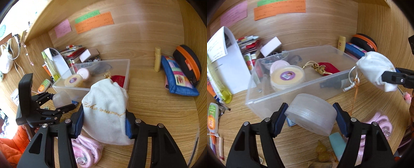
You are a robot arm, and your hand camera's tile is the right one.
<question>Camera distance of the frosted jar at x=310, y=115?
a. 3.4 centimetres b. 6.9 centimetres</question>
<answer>b</answer>
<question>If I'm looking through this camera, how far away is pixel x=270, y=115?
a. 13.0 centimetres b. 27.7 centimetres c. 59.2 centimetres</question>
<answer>a</answer>
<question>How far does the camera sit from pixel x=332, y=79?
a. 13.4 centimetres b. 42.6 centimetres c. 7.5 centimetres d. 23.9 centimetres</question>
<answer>a</answer>
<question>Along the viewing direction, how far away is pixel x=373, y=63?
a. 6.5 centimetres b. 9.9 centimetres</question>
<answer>b</answer>
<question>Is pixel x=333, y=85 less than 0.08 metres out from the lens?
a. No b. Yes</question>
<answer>a</answer>
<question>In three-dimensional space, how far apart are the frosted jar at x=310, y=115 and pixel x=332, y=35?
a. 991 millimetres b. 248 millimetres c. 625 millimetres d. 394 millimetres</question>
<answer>d</answer>
